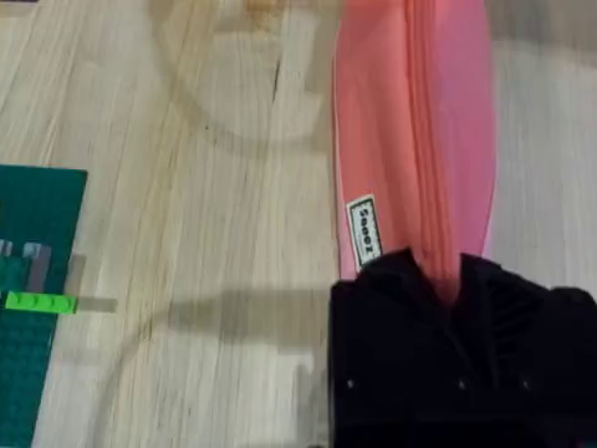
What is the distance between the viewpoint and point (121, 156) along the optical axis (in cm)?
29.4

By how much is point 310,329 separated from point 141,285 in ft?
0.339

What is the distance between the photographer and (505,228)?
266 millimetres

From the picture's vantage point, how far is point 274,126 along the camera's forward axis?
292mm

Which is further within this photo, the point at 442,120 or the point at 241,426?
the point at 241,426

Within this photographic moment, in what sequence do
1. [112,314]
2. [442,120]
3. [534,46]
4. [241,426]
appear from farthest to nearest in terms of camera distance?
[534,46], [112,314], [241,426], [442,120]

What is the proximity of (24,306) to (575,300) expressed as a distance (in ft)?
0.751

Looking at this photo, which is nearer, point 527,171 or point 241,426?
point 241,426

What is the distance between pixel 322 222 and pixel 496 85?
0.477 feet

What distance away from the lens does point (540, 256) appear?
0.260 metres

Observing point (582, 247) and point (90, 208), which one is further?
point (90, 208)

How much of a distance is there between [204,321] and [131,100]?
0.153m

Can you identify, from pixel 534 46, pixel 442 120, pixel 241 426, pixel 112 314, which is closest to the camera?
pixel 442 120

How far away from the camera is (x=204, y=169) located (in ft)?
0.944

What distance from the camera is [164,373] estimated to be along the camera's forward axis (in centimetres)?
25.9

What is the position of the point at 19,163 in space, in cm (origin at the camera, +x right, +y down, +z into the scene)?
(-17.7, -3.8, 29.7)

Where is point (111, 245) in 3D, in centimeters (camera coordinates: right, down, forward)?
(-11.3, 1.3, 28.0)

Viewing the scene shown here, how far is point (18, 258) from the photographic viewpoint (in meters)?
0.221

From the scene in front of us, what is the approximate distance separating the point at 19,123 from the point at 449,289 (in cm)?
28.8

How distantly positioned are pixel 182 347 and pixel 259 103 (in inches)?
6.22

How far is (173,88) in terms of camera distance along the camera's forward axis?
0.303 meters

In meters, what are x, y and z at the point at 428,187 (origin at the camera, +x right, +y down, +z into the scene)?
(0.052, -0.015, 0.180)

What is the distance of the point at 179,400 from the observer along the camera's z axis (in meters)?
0.255
